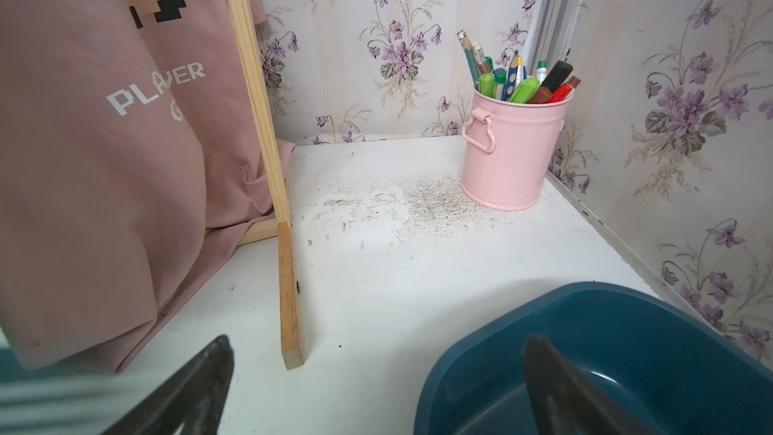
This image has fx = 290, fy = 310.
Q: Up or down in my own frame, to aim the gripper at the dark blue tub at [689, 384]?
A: Down
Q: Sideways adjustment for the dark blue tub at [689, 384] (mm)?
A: Right by 166 mm
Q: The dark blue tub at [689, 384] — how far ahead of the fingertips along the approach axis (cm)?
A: 3.1 cm
